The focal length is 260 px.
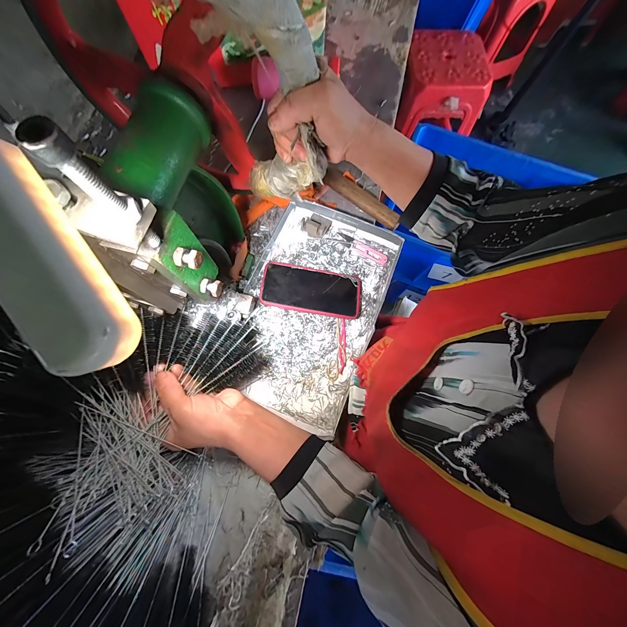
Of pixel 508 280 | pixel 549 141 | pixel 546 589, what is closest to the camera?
pixel 546 589

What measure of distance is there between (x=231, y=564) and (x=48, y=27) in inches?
23.92

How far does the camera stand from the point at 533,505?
0.151 meters

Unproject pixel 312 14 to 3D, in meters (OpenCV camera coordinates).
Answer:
(-0.002, -0.548, 0.483)

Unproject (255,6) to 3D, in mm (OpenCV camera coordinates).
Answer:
(-39, -209, 179)

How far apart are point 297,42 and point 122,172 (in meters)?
0.166

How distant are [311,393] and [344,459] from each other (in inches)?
4.57

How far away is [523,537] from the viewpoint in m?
0.148

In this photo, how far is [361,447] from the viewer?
0.346 metres

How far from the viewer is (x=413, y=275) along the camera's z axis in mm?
912

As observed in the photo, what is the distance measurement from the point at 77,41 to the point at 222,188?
0.168m

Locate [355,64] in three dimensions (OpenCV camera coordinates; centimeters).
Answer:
(9.7, -57.2, 60.7)

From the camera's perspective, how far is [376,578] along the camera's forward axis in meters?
0.235

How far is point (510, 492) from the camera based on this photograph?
0.538 feet

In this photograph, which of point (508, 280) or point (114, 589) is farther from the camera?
point (114, 589)

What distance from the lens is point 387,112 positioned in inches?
22.77

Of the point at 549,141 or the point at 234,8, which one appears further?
the point at 549,141

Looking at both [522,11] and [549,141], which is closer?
[522,11]

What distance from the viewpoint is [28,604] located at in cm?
23.4

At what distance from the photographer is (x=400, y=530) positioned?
22.9 cm

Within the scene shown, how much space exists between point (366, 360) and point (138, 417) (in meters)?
0.284

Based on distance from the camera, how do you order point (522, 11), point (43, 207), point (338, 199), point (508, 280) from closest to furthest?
point (43, 207) < point (508, 280) < point (338, 199) < point (522, 11)

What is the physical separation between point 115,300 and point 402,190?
0.327 m
